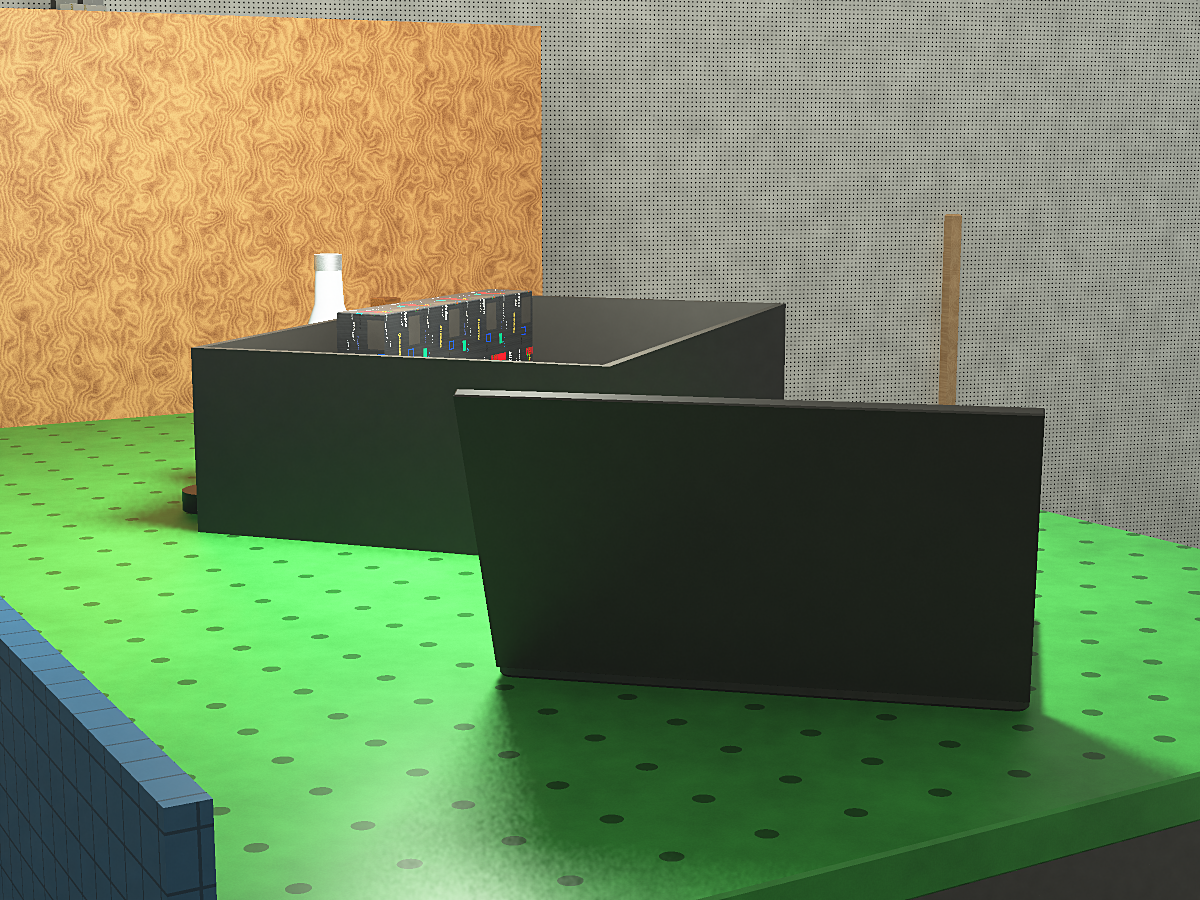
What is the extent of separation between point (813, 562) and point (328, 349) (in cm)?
86.7

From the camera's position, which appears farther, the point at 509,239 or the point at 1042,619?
the point at 509,239

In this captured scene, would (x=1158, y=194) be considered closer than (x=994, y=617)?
No

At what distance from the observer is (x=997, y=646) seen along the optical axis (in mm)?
1117

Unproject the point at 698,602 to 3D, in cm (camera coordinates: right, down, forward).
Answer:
(6.2, 9.7, 114.6)

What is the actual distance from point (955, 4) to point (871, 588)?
3.618 meters

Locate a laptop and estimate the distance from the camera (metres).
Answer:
(759, 543), 1.110 metres

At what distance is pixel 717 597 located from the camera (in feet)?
3.741

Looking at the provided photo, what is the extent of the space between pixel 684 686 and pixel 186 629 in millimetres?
389

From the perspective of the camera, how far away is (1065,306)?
4.679 meters

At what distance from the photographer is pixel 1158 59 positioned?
463.4 cm

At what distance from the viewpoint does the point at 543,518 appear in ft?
3.718

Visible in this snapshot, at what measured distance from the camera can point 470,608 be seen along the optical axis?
139.0cm

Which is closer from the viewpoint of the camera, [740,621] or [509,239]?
[740,621]

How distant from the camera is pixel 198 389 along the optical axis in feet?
5.355

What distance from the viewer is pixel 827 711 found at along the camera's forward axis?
114.2cm

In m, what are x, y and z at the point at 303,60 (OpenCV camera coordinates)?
(-0.389, -0.511, 2.373)

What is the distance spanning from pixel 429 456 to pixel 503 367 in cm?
10.7
